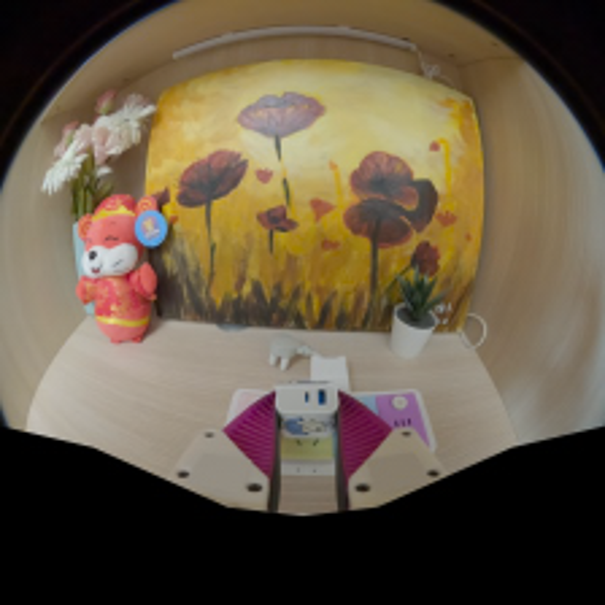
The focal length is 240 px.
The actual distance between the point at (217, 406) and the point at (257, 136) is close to 32 centimeters.
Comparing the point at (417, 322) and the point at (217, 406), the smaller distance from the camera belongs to the point at (217, 406).
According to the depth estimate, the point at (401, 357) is 29 centimeters from the camera.
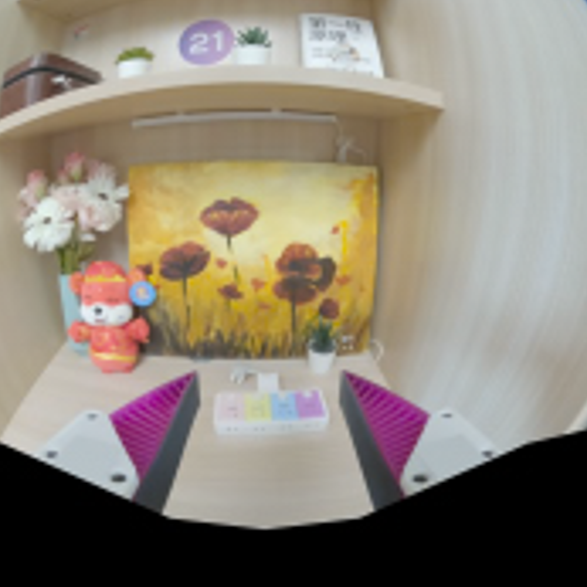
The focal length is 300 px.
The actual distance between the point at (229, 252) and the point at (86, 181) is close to 33 centimeters.
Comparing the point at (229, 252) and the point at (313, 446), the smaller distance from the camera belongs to the point at (313, 446).
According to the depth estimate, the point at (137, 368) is 56 centimeters from the camera.
